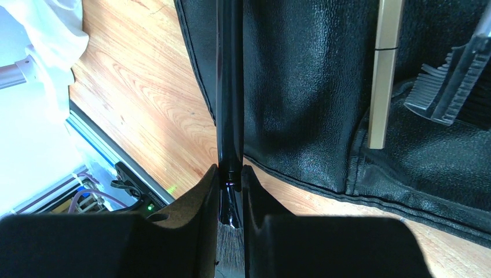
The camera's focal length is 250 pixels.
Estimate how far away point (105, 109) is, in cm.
32.5
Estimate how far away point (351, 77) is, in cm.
9.7
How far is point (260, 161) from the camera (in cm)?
16.5
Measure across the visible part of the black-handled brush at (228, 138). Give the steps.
Physical span ≈ 1.3 cm
Edge pixels: (217, 138), (242, 138)
Span in the image = 242 - 217 = 25 px
